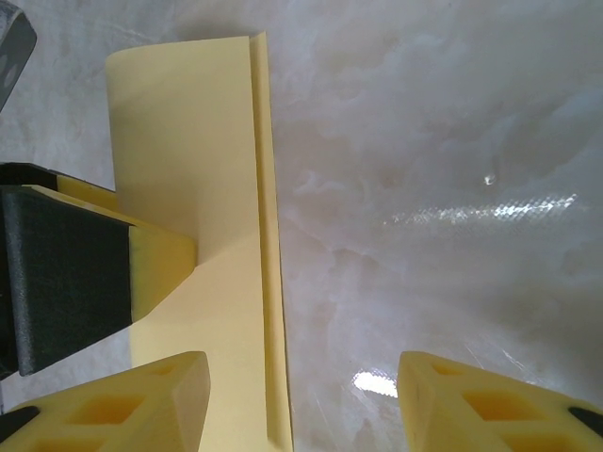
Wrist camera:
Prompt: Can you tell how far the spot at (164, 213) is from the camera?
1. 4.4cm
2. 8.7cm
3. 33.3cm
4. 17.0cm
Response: 4

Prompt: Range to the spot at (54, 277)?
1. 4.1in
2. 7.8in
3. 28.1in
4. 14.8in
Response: 1

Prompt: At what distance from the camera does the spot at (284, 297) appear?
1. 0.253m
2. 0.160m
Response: 2

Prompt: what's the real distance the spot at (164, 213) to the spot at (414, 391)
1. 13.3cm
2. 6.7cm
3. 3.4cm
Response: 1

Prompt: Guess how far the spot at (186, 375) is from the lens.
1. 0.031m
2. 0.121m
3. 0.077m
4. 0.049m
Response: 3

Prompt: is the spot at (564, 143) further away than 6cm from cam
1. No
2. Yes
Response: 2

